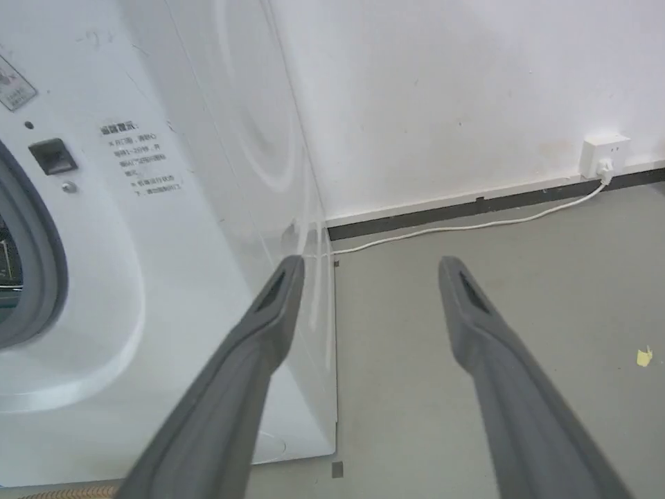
Q1. How far do you reckon pixel (404, 253) is from pixel (345, 188)?
a: 29.0 inches b: 15.6 inches c: 8.4 inches
A1. c

Q2. distance camera pixel (37, 52)
a: 7.0 inches b: 3.6 inches c: 13.6 inches
A2. a

Q3. Give me the depth of pixel (375, 28).
a: 112.7 inches b: 11.5 inches c: 24.6 inches d: 52.6 inches
A3. c

Q4. If you measured straight from pixel (37, 52) to pixel (286, 448) with a ruler, what would you get?
a: 18.4 inches b: 37.8 inches c: 77.3 inches
A4. a

Q5. So how far away from us is pixel (78, 60) in this picture?
a: 28.5 inches b: 14.2 inches c: 7.1 inches d: 57.1 inches
A5. c

Q6. what is distance of pixel (345, 188) to the camera
a: 45.9 inches b: 32.3 inches
A6. b

Q7. Compute the depth of pixel (404, 253) in camera coordinates.
a: 31.6 inches b: 19.5 inches c: 51.2 inches
A7. a

Q8. how far apart pixel (439, 198) and pixel (375, 28)
a: 30.0 inches b: 109.9 inches c: 57.4 inches d: 15.7 inches
A8. d

